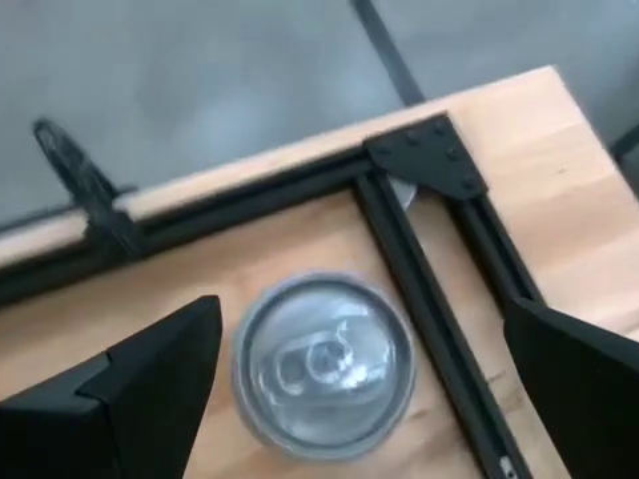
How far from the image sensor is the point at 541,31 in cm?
139.3

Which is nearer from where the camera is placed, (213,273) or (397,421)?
(397,421)

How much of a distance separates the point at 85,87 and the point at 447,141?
4.076ft

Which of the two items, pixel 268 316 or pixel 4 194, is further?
pixel 4 194

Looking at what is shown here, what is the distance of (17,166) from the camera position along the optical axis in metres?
1.133

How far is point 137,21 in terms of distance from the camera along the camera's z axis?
1.293 meters

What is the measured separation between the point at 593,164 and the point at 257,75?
111.0 cm

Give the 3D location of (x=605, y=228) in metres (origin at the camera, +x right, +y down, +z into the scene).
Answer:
(0.196, -0.008, 0.289)

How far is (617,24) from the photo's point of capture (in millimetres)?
1429

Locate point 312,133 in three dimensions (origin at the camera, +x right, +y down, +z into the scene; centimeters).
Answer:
(-1.9, -29.5, 121.0)

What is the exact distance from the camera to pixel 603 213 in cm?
29.3

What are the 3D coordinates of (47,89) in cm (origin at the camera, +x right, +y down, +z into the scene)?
(-75.0, -41.3, 120.7)

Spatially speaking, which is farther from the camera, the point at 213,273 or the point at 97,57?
the point at 97,57

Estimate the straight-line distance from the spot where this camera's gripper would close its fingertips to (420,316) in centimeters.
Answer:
14.9

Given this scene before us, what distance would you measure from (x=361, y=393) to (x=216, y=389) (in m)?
0.134

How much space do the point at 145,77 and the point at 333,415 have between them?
1313mm

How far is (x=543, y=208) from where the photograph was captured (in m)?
0.291

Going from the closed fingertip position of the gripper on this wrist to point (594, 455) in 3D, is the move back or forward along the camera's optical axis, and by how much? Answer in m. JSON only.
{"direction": "back", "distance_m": 0.034}

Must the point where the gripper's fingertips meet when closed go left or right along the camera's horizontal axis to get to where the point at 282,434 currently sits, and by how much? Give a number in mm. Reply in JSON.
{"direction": "left", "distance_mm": 25}

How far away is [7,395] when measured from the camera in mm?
236

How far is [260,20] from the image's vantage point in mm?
1321

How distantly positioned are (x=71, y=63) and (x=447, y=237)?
4.378 feet

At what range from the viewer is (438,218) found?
28.4 cm

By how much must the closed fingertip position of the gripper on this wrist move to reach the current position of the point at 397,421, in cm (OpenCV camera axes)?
(1.0, 3.8, 2.5)

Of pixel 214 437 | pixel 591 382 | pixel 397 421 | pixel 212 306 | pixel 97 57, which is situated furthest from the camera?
pixel 97 57

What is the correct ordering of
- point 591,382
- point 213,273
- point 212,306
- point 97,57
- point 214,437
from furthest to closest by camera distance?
point 97,57
point 213,273
point 214,437
point 212,306
point 591,382

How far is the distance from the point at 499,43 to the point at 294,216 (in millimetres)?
1382
